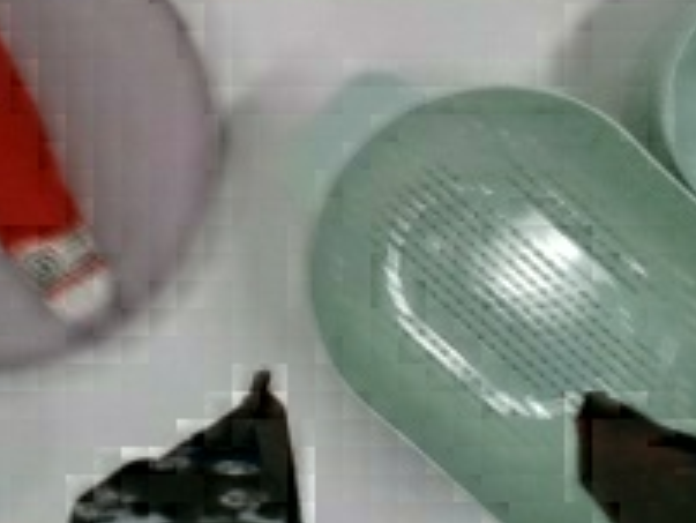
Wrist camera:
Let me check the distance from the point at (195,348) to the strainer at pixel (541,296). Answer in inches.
7.4
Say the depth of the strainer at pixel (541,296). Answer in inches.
23.1
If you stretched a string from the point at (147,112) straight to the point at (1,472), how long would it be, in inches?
8.2
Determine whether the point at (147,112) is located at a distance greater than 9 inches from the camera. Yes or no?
Yes.
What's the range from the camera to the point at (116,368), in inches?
22.3
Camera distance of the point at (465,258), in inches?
23.0
